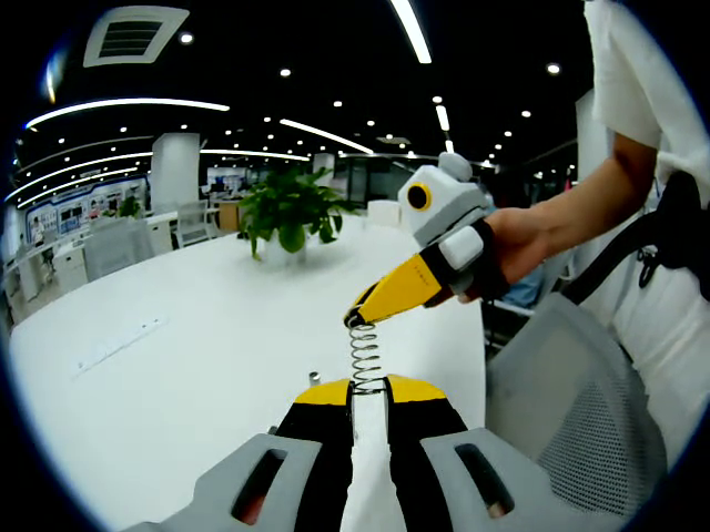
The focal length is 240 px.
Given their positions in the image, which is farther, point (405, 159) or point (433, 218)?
point (405, 159)

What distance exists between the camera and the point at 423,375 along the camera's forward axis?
31.5 cm

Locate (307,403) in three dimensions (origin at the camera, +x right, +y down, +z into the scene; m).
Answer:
(-0.022, 0.052, 0.080)

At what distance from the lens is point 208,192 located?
4.475 metres

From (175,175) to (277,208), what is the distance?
5264mm

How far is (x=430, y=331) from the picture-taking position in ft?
1.379

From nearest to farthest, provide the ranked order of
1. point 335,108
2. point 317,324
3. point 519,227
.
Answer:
point 519,227 < point 317,324 < point 335,108

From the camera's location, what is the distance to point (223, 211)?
389.1cm

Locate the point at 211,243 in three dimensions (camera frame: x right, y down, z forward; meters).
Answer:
(-0.721, -0.130, 0.940)

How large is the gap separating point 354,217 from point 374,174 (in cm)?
418.7

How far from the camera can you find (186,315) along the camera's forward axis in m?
0.394

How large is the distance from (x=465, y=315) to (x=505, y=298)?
26.92 inches

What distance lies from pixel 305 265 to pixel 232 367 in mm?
461

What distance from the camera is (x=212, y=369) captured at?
0.277 metres

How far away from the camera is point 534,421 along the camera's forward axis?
0.570 ft

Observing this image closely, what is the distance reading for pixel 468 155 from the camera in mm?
5127

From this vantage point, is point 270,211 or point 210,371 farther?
point 270,211
